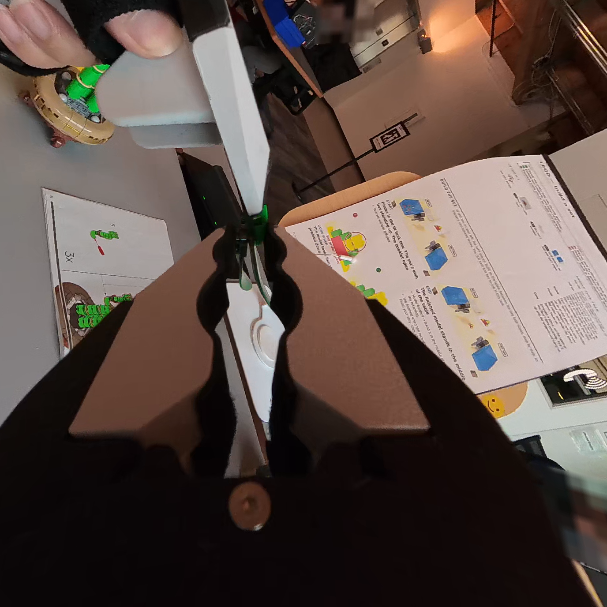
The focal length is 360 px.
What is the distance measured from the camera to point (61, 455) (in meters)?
0.059

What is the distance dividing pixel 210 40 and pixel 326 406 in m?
0.117

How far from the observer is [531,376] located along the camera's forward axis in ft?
1.550

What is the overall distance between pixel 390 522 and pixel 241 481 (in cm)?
2.1

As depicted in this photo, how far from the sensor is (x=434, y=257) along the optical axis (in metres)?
0.500

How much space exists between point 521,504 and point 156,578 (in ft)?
0.175

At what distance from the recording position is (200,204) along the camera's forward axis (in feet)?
1.992

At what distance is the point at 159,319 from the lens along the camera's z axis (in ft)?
0.279

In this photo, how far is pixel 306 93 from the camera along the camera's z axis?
2.806 m

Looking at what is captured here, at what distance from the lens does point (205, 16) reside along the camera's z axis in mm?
101

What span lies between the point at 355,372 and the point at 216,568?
0.138 ft

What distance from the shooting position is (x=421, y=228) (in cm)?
50.6

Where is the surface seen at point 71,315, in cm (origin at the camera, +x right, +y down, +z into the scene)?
(-23.2, 1.0, 32.8)

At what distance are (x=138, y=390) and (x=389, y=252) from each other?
0.471 metres

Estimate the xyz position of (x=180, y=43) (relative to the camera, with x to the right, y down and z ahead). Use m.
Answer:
(-0.045, -0.095, 0.113)

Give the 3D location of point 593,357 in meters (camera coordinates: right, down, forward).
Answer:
(0.335, 0.055, 0.483)

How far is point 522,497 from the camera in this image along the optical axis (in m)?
0.064
